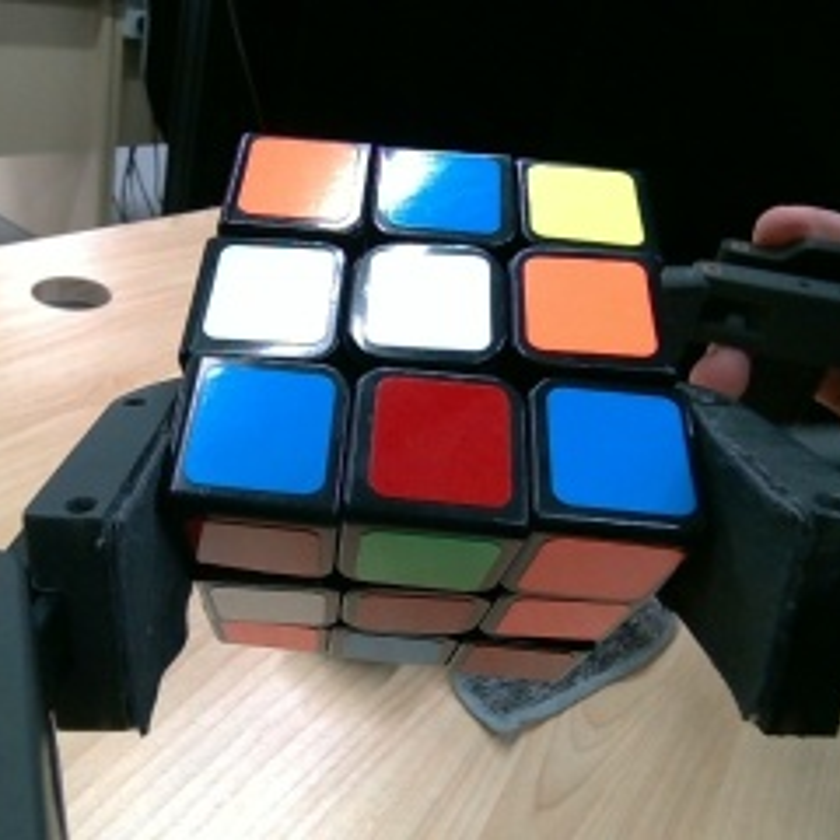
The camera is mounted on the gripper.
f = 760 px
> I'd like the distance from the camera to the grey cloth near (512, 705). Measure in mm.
Its depth is about 275 mm.
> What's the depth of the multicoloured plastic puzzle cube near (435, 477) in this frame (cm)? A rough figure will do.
Somewhere near 8 cm.
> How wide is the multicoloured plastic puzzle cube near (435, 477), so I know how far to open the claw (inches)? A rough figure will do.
2 in wide.
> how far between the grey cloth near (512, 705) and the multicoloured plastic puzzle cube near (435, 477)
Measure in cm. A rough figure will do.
That's roughly 22 cm.
